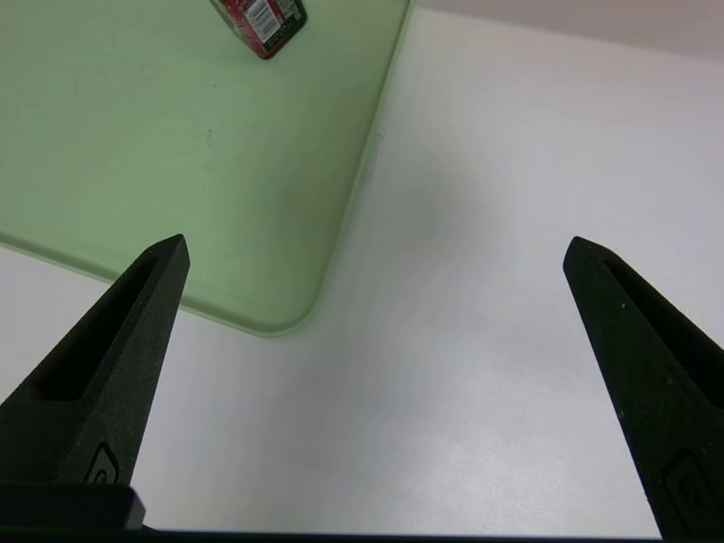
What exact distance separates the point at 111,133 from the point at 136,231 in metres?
0.073

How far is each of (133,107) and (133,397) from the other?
0.993 feet

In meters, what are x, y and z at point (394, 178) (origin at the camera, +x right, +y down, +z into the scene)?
(0.020, -0.057, 0.303)

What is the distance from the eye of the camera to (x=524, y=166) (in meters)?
0.295

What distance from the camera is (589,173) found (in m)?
0.290

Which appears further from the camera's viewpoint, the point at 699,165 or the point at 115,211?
the point at 115,211

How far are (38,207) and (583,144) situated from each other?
14.21 inches

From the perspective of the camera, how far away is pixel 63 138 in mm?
333

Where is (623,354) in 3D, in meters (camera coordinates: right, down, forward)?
(0.050, 0.016, 0.096)

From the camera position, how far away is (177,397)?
0.308m

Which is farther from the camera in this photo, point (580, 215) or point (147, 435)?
point (147, 435)

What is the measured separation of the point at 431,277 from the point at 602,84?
0.150 m

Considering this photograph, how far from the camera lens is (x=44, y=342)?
0.324 metres

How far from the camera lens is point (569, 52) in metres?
0.298

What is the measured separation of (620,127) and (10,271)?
1.343 ft

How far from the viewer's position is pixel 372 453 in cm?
29.0

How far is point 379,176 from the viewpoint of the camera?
305mm

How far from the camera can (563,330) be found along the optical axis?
0.284 meters

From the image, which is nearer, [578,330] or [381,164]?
[578,330]

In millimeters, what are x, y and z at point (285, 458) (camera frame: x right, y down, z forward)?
(-47, 115, 297)

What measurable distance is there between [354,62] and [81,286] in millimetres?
236
